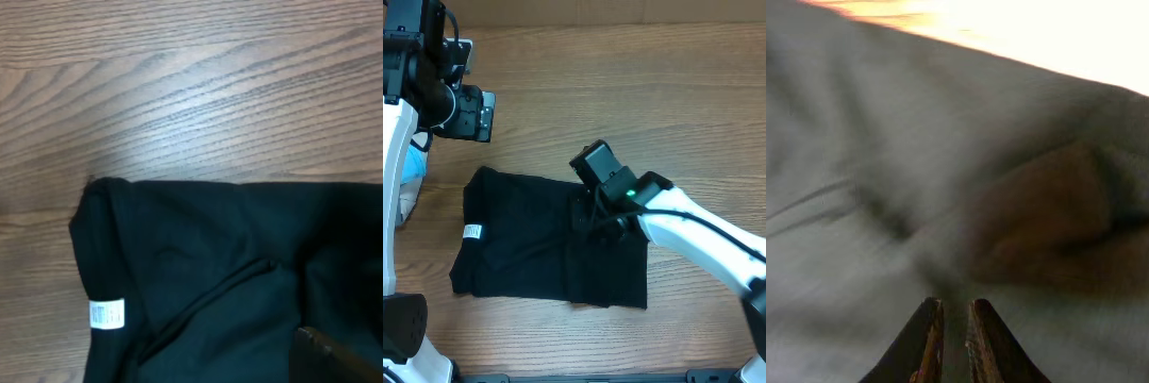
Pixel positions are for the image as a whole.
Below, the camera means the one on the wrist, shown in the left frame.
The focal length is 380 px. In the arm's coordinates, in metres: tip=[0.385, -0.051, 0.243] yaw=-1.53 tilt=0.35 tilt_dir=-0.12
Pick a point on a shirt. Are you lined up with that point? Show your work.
Shirt: pixel (235, 276)
Where the gripper would land: (126, 216)
Error right in the picture ≈ 0.100 m
Error up in the picture ≈ -0.056 m
Picture right, in the arm's axes = (cos(yaw), sin(yaw)) = (cos(-1.53), sin(-1.53)) = (0.041, -0.999)
Picture up, in the arm's axes = (-sin(yaw), cos(yaw)) = (0.999, 0.041)
Move = error right · picture right + error up · picture up = 0.100 · (0.041, -0.999) + (-0.056) · (0.999, 0.041) = (-0.052, -0.102) m
Goal = tip + move = (0.385, -0.051) + (-0.052, -0.102) = (0.333, -0.153) m
Length of the move = √((-0.052)² + (-0.102)²) = 0.114 m
Lined up (within 0.02 m)? 0.114 ≥ 0.02, so no
